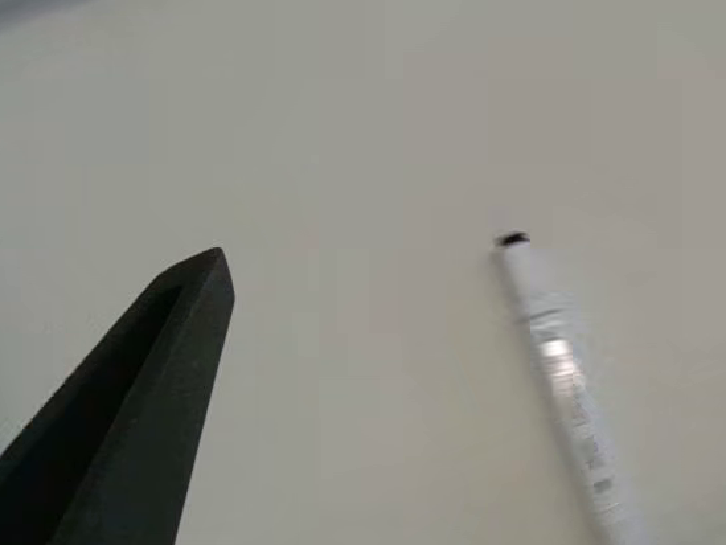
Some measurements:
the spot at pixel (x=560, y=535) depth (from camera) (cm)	32.7
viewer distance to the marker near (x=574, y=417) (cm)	33.9
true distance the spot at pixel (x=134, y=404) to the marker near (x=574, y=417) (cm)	27.4
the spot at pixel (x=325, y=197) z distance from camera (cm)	38.6
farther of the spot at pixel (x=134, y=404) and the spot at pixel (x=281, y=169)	spot at pixel (x=281, y=169)
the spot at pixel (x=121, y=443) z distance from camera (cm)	8.5
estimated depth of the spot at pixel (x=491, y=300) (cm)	36.0
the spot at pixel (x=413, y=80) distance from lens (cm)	39.8
